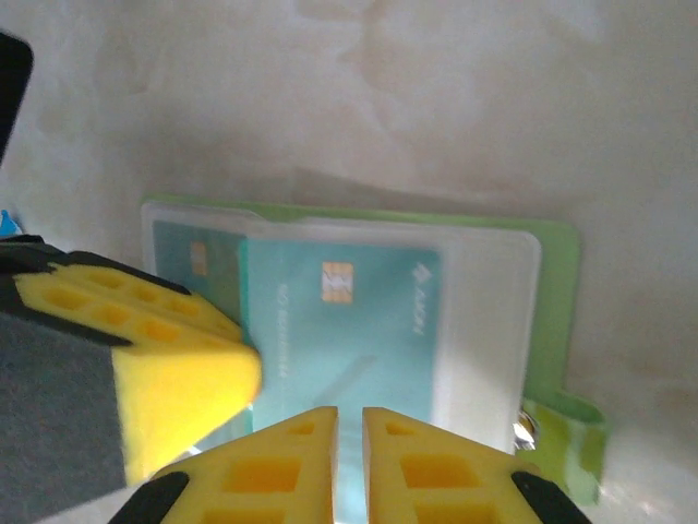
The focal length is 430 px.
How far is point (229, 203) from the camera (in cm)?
14.9
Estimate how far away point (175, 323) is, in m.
0.116
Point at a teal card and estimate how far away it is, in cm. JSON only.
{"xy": [340, 319], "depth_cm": 11.7}
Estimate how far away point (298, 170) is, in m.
0.132
